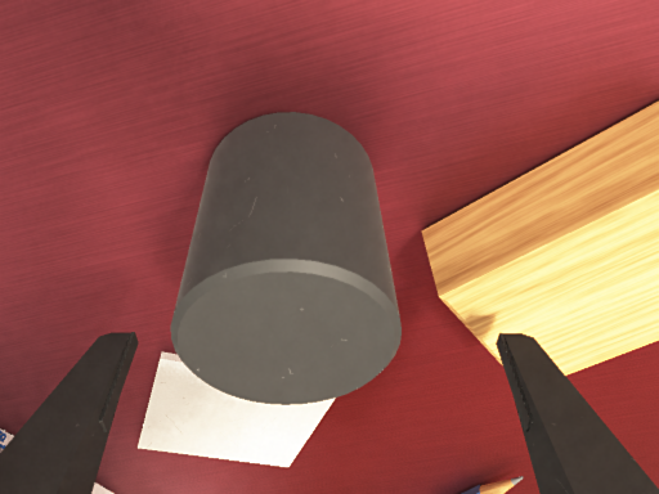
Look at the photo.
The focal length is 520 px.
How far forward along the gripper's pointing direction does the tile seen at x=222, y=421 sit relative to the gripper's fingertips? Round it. ~4 cm
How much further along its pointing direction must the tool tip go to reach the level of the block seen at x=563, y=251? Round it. ~1 cm
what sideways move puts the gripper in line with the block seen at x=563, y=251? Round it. right 6 cm
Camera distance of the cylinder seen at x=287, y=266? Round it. ~9 cm
